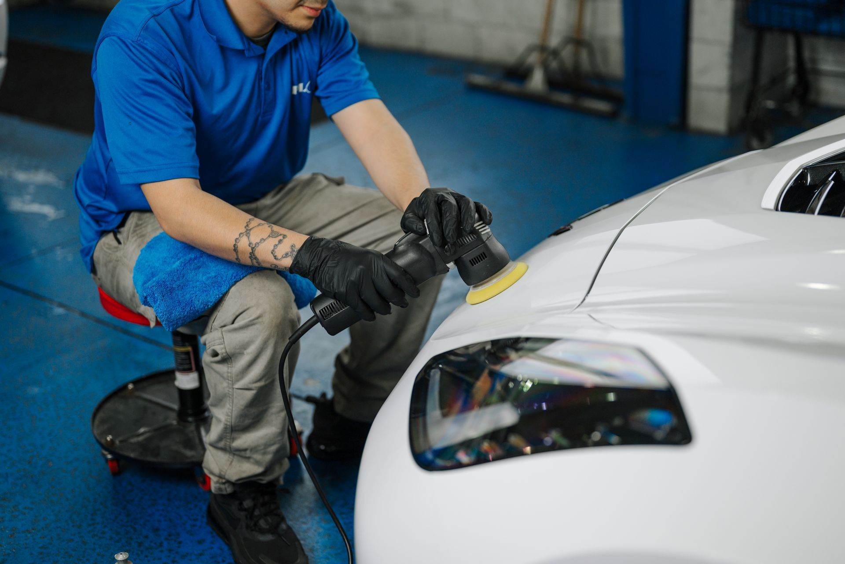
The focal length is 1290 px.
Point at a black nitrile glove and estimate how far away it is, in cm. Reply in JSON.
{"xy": [354, 276], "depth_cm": 226.4}
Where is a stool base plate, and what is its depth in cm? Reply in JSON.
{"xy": [148, 424], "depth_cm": 290.0}
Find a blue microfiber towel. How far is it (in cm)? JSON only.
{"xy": [192, 281], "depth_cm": 246.1}
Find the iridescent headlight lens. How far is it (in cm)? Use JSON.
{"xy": [538, 401], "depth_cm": 188.5}
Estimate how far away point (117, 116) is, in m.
2.46
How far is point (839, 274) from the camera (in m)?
1.91
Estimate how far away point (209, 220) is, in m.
2.42
